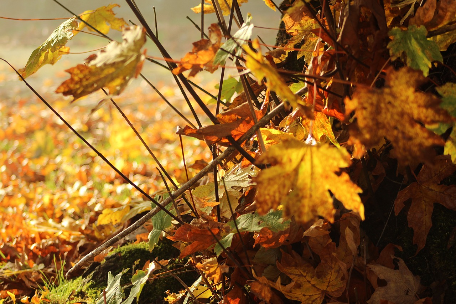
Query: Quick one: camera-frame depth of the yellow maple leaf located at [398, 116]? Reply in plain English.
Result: The range from the camera to the yellow maple leaf located at [398, 116] is 47.8 cm.
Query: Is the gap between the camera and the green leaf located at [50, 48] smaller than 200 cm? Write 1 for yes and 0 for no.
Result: 1
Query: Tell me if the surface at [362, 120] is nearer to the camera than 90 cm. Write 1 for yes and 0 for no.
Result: 1
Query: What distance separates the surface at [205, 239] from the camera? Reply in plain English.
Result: The surface at [205, 239] lies at roughly 68.5 cm from the camera.
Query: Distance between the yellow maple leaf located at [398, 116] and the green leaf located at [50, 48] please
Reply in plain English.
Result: The actual distance between the yellow maple leaf located at [398, 116] and the green leaf located at [50, 48] is close to 52.0 cm.
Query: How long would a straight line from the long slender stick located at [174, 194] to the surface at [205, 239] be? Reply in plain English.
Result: The estimated distance from the surface at [205, 239] to the long slender stick located at [174, 194] is 8.4 cm.
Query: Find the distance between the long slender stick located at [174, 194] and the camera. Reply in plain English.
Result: The z-distance from the camera to the long slender stick located at [174, 194] is 68.3 cm.
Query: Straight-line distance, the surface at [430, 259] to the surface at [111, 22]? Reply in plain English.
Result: The vector from the surface at [430, 259] to the surface at [111, 22] has a length of 64.7 cm.
